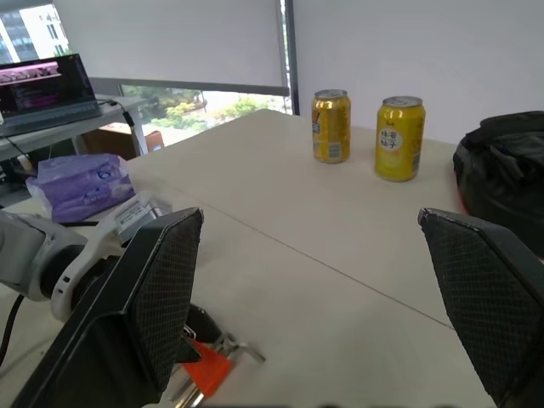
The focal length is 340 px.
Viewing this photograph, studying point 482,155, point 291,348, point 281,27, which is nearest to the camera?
point 291,348

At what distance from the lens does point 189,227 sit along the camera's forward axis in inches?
3.56

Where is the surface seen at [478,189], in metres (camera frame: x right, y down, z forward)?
(0.225, -0.015, 0.355)

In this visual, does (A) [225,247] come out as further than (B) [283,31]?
No

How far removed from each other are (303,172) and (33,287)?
0.393 m

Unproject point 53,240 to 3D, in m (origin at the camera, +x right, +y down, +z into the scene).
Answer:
(-0.180, 0.031, 0.280)

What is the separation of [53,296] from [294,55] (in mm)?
1059

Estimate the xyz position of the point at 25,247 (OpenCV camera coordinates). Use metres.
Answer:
(-0.197, 0.036, 0.270)

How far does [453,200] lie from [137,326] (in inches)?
17.68

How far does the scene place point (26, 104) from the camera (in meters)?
1.188

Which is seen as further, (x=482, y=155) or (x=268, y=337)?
(x=482, y=155)

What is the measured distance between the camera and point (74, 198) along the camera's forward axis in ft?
1.600

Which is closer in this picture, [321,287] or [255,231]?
[321,287]

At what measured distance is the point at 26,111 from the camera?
3.927 ft

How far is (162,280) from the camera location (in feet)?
0.234

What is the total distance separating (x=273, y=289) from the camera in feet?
1.094

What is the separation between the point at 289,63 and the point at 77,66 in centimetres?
77.9

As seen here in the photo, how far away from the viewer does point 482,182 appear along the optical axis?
13.96 inches

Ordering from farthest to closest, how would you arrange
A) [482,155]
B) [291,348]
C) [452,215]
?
1. [482,155]
2. [291,348]
3. [452,215]

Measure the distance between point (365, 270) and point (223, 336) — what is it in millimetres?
151

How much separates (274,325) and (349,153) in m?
0.359

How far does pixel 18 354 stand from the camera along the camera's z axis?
11.71 inches

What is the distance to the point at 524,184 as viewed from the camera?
33.1cm
